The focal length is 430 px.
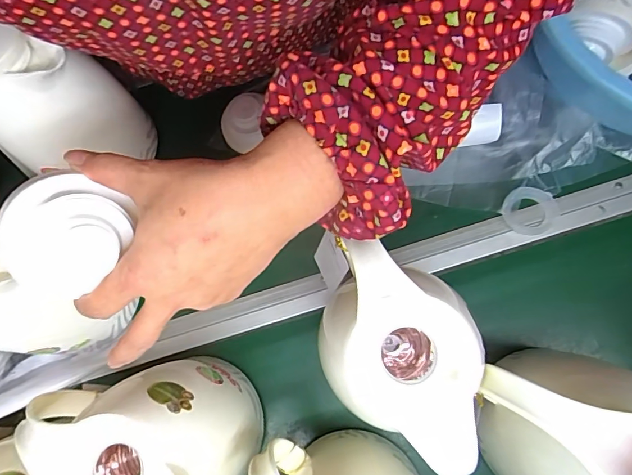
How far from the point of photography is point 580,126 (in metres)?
0.462

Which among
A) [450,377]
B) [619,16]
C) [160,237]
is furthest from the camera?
[619,16]

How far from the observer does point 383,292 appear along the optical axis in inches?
12.24

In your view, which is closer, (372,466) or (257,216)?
(257,216)

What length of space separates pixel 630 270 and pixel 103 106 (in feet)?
2.032

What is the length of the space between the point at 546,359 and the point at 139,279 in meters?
0.393

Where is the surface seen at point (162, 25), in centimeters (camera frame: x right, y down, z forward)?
(-10.6, -14.6, 29.3)

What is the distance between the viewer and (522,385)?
1.026ft

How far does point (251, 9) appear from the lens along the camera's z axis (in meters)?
0.284

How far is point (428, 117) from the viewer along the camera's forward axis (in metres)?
0.255

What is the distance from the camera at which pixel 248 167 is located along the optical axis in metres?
0.233

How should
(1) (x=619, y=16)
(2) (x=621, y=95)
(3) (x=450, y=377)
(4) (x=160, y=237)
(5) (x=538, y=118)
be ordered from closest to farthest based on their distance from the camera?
(4) (x=160, y=237) < (3) (x=450, y=377) < (2) (x=621, y=95) < (1) (x=619, y=16) < (5) (x=538, y=118)

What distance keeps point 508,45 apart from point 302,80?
0.129m

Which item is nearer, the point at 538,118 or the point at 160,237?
the point at 160,237

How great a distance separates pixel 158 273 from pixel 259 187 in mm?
76

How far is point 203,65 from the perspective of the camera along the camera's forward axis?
1.148ft

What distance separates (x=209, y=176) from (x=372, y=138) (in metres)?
0.091

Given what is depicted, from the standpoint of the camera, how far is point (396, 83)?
9.25 inches

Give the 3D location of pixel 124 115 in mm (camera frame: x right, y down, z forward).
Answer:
(-220, -139, 485)

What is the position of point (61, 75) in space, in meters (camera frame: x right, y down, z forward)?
(-0.244, -0.155, 0.406)

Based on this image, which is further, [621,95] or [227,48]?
[621,95]

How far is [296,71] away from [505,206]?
34.3 cm

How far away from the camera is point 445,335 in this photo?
303 millimetres
